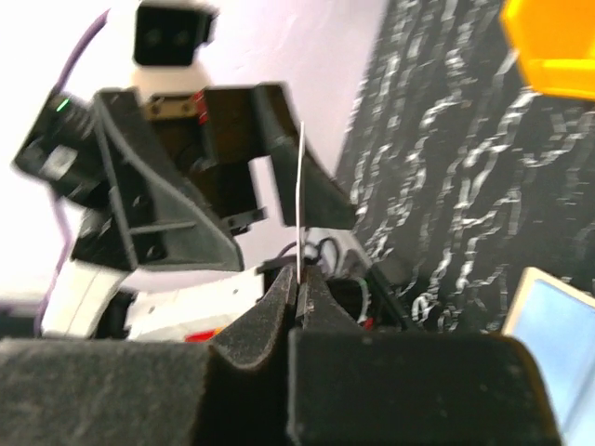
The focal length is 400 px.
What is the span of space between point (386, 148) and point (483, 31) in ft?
0.67

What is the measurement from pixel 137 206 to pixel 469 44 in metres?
0.39

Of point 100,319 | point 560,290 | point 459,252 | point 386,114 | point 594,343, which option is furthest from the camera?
point 386,114

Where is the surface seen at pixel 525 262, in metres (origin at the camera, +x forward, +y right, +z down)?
(0.314, 0.185, 0.032)

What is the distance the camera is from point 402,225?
0.50 metres

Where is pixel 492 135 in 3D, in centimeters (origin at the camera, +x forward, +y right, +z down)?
(37.3, 18.6, -8.4)

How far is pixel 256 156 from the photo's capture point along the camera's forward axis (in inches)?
10.86

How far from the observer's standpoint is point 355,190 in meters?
0.66

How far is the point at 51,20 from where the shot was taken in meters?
0.59

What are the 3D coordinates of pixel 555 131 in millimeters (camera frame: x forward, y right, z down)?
(306, 205, -73)

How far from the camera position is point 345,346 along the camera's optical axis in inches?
1.30

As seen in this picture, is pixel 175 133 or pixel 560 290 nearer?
pixel 175 133

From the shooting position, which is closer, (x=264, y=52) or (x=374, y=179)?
(x=374, y=179)

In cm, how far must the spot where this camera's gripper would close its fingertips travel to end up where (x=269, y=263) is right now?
37.6

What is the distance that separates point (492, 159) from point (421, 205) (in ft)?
0.37

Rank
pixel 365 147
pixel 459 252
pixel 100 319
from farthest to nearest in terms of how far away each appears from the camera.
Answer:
pixel 365 147 > pixel 100 319 > pixel 459 252

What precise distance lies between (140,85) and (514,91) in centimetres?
31.3

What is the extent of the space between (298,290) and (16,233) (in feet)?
2.57

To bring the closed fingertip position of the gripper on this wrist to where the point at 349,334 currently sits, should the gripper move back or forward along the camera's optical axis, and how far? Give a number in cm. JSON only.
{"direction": "back", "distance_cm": 11.5}

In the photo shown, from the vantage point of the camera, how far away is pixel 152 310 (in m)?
0.53

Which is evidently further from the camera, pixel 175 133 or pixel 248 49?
pixel 248 49

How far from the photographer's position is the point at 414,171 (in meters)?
0.49

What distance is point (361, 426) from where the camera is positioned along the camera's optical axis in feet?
0.09

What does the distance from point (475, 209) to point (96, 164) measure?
0.33 meters

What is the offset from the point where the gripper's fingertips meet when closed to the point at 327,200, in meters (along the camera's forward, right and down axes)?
(0.089, 0.017, -0.033)

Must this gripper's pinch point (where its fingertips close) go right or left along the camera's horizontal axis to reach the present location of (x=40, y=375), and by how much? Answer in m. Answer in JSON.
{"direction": "left", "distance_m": 0.021}

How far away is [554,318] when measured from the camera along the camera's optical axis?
275mm
